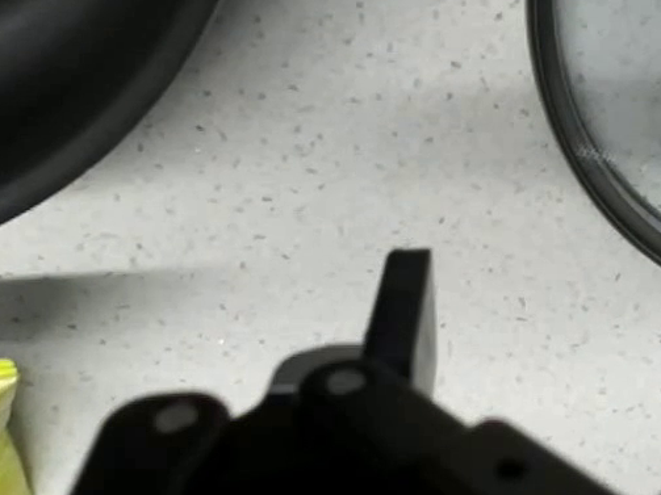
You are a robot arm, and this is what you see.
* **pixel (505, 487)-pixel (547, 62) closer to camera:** pixel (505, 487)
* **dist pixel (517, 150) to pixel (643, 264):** 2.7 inches
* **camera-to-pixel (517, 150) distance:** 12.0 inches
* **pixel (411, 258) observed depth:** 6.0 inches
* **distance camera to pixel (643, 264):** 13.1 inches
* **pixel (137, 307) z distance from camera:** 14.0 inches
